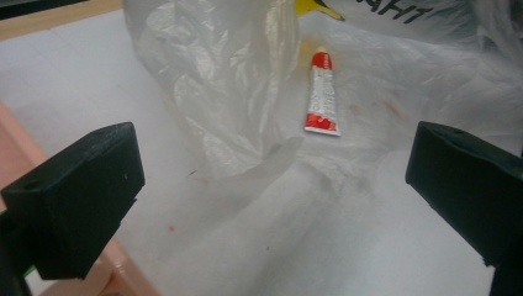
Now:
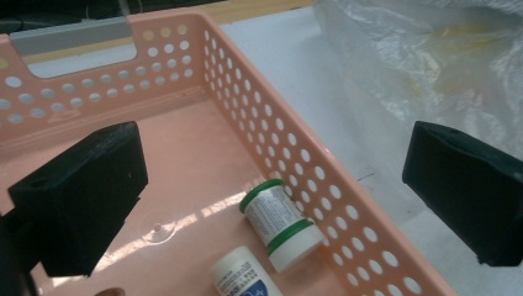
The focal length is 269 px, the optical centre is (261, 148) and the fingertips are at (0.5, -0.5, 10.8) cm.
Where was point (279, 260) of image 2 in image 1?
out of view
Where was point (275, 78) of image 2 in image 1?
[98, 80]
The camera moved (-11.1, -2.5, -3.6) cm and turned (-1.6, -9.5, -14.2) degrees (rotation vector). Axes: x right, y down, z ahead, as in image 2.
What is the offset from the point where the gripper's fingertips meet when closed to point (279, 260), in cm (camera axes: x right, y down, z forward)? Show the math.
Match in image 1: out of view, so can't triangulate
Depth ≈ 16.9 cm
Right of the camera = (x − centre x) × depth / focal length = (279 − 261) × 16.9 / 269 = 1.1 cm
Down from the camera = (y − centre y) × depth / focal length = (260 − 148) × 16.9 / 269 = 7.0 cm
From the fingertips = (right, down, depth) − fingertips = (1.1, 7.0, 16.9) − (0.5, -0.5, 10.8) = (0.6, 7.5, 6.1) cm
Would closing now pinch that exact spot? no
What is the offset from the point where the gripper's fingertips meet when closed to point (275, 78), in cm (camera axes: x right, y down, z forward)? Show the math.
Match in image 1: (98, 80)
Lens distortion: small
Corrected for the turn = (98, 80) rotated by (1.6, 9.5, 14.2) degrees = (173, 47)
Parallax in x = 173 − 275 = -102 px
Pixels from centre = 173 − 261 = -88 px
Depth = (focal length × move right − pixels from centre × move ahead) / parallax = (269 × (-11.1) − (-88) × (-3.6)) / (-102) = (-2985.9 − 316.8) / (-102) = -3302.7 / (-102) = 32.4 cm
Right of the camera = (x − centre x) × depth / focal length = (275 − 261) × 32.4 / 269 = 1.7 cm
Down from the camera = (y − centre y) × depth / focal length = (78 − 148) × 32.4 / 269 = -8.4 cm
From the fingertips = (right, down, depth) − fingertips = (1.7, -8.4, 32.4) − (0.5, -0.5, 10.8) = (1.2, -7.9, 21.6) cm
Would closing now pinch that exact spot? no
